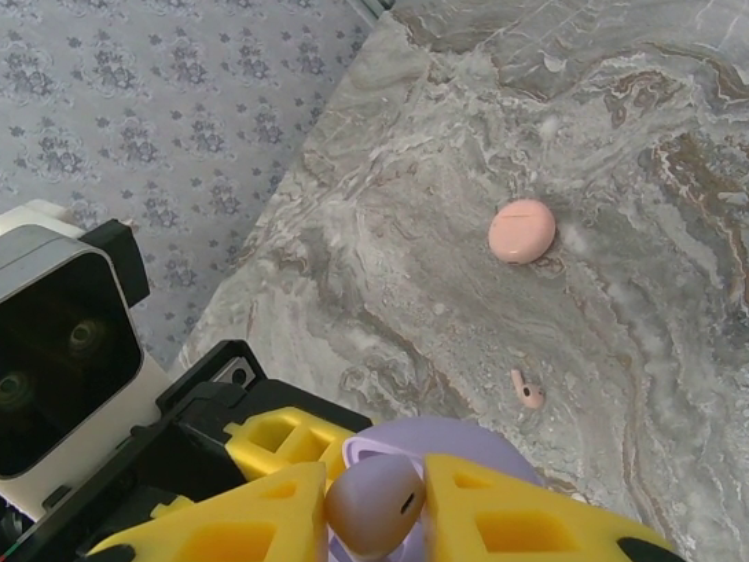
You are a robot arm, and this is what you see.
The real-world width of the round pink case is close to 4.8 cm.
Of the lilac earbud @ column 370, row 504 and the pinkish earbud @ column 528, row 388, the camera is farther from the pinkish earbud.
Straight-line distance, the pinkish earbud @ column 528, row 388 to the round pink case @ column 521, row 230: 11.4 cm.
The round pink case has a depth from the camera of 38.2 cm.
